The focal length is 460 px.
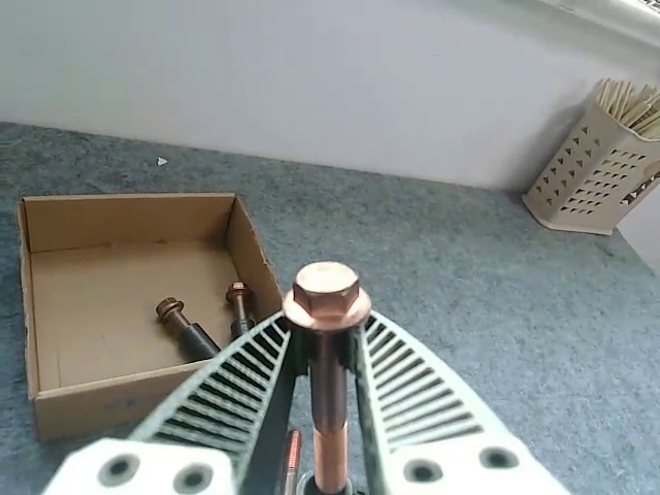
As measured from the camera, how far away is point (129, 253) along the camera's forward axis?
36.3 cm

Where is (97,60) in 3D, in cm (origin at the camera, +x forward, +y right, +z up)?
(39.9, -19.9, 16.0)

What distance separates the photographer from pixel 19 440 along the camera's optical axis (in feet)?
0.844

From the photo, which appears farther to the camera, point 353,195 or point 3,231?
point 353,195

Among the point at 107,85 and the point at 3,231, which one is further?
the point at 107,85

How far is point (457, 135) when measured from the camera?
0.564 m

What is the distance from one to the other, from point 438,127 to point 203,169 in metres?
0.274

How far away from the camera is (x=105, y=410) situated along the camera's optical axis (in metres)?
0.261

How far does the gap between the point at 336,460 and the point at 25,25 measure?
412 millimetres

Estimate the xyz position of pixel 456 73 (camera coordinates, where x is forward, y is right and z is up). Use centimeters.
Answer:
(49.9, 13.4, 18.6)

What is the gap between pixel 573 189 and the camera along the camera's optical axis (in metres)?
0.595

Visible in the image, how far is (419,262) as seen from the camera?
1.602 ft

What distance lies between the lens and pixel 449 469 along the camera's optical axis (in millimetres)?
71

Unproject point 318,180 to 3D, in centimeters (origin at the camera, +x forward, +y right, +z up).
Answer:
(52.7, -1.4, 7.6)

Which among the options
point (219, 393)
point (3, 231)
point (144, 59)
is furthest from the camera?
point (144, 59)

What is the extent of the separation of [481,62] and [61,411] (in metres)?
0.483

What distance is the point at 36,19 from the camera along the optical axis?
14.39 inches

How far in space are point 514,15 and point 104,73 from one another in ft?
1.287

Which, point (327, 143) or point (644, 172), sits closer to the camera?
point (327, 143)

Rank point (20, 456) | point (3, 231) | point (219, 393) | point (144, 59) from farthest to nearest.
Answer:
point (144, 59) > point (3, 231) > point (20, 456) > point (219, 393)

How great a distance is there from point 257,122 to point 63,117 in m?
0.178

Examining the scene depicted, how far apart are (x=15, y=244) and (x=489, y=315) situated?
0.417 metres

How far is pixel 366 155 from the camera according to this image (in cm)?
55.0
